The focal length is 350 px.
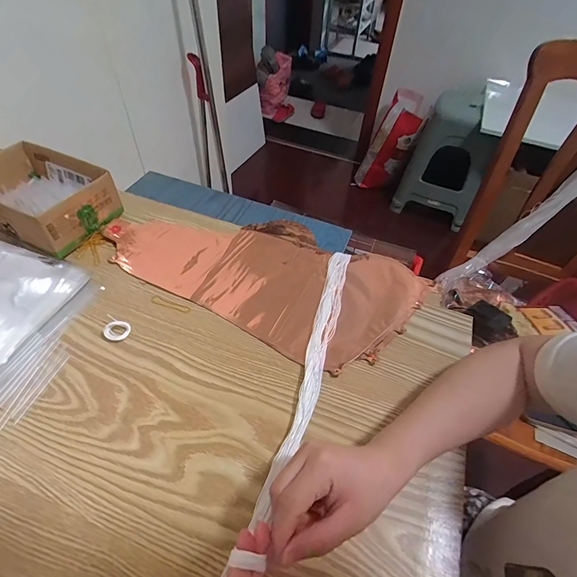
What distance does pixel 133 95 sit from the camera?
1.148 m

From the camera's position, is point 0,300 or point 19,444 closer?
point 19,444

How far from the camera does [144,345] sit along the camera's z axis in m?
0.415

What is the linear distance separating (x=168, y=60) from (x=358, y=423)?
111.2 centimetres

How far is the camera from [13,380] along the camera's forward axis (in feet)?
1.239

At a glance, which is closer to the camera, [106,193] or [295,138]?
[106,193]

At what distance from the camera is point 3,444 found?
339 mm

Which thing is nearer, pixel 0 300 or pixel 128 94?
pixel 0 300

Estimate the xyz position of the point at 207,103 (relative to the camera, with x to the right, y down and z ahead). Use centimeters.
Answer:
(-24.4, -55.8, 106.5)

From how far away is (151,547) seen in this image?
29.3 centimetres

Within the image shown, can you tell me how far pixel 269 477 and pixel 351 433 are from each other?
3.65 inches

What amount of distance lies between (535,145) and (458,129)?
39.5cm

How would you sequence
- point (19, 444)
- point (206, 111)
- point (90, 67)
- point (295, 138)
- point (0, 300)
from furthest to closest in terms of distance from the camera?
point (295, 138) → point (206, 111) → point (90, 67) → point (0, 300) → point (19, 444)

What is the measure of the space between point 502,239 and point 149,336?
883 millimetres

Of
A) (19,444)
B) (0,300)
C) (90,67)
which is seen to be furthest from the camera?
(90,67)

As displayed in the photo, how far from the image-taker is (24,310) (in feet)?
1.389

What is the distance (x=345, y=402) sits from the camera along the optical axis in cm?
38.5

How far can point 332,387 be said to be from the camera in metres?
0.395

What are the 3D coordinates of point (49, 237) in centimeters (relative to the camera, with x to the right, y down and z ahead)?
(-31.0, -6.7, 45.9)

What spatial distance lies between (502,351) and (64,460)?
448 mm

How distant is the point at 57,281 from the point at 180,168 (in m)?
0.961

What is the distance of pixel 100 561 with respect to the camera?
0.286m

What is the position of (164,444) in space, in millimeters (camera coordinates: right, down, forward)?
(-121, 152, 345)
